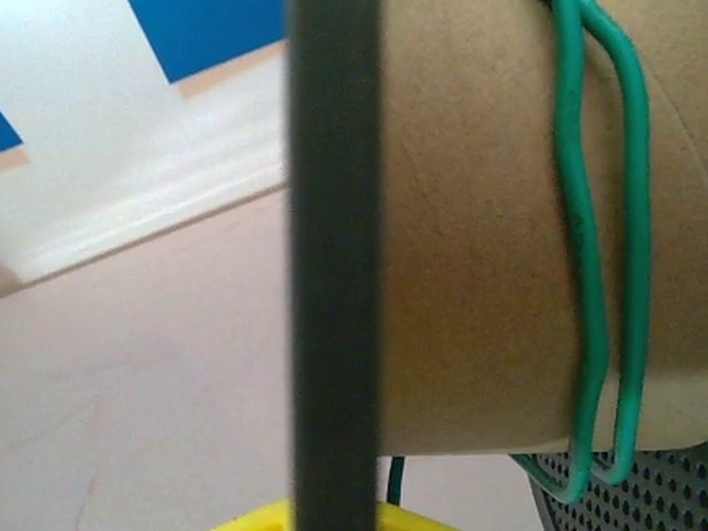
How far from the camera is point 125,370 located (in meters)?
0.489

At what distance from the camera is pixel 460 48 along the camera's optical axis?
83mm

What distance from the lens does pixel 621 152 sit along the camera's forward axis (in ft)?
0.272

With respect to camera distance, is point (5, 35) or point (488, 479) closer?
point (488, 479)

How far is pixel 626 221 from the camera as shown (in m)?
0.082

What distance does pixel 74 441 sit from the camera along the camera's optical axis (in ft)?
1.491

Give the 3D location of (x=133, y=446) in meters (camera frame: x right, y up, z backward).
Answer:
(-0.155, -0.127, -0.441)

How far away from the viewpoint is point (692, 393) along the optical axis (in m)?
0.091

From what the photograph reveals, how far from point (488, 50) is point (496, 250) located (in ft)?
0.083

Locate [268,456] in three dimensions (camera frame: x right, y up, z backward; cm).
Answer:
(-5.6, -12.4, -41.2)

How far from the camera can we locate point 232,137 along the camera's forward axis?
0.547 metres

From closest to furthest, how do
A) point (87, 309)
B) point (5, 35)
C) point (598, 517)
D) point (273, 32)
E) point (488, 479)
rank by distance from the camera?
1. point (598, 517)
2. point (488, 479)
3. point (5, 35)
4. point (273, 32)
5. point (87, 309)

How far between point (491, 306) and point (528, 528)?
30.9 cm

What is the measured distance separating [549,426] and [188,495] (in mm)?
365

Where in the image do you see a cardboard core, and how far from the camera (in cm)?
(495,212), 8.1 cm

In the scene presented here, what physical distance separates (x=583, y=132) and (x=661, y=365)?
33 mm

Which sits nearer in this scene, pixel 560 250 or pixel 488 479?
pixel 560 250

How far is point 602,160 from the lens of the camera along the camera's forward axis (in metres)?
0.083
